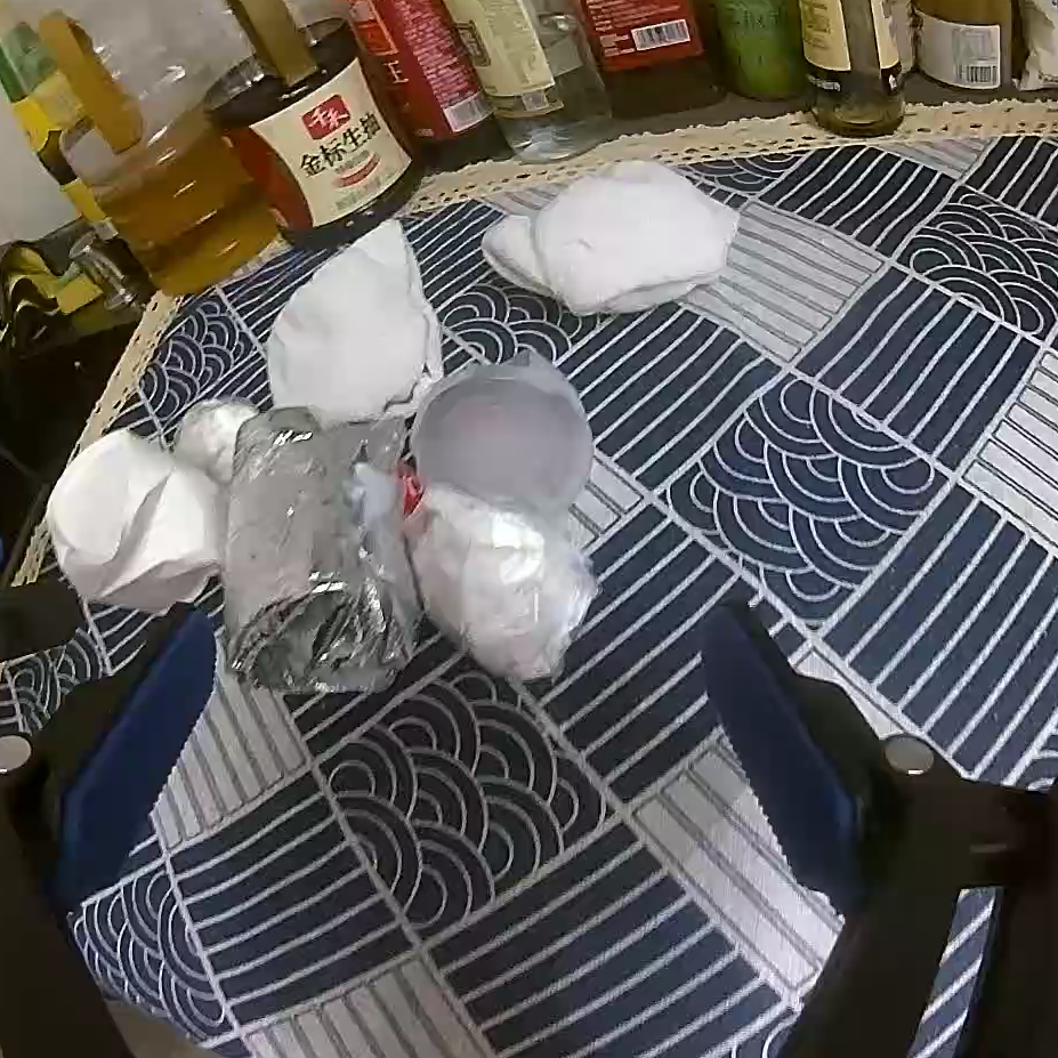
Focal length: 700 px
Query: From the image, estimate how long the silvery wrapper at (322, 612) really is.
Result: 0.078 m
